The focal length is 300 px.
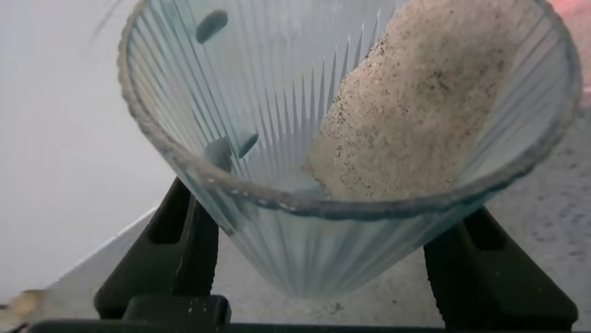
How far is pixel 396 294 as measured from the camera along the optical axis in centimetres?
24.6

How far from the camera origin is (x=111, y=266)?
0.61 meters

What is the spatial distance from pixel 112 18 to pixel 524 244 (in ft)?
1.22

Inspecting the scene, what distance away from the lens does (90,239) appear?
634 mm

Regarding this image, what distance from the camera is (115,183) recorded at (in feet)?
1.54

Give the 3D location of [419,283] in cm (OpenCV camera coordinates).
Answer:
(10.4, 9.4, 23.7)

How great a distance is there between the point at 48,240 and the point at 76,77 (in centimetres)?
47.9

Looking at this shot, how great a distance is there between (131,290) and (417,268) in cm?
23.1

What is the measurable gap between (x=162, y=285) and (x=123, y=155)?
1.340ft

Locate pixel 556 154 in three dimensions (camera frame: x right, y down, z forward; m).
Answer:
(0.185, -0.008, 0.205)

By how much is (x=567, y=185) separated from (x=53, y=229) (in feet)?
2.47

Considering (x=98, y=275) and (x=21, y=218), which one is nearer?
(x=21, y=218)

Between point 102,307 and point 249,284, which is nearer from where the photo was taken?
point 102,307

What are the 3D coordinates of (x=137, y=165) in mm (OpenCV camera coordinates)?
(-226, -1, 439)

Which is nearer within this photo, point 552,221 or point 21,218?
point 552,221

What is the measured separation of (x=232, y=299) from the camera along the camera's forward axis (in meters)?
0.37

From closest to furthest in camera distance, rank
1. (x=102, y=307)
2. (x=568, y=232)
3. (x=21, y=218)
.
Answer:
1. (x=102, y=307)
2. (x=568, y=232)
3. (x=21, y=218)

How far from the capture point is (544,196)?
0.20m

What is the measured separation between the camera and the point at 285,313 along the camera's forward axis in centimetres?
31.0

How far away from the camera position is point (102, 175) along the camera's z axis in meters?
0.45

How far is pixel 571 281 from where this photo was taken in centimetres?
18.3

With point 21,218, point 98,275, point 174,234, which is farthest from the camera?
point 98,275

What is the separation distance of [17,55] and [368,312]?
0.39 m
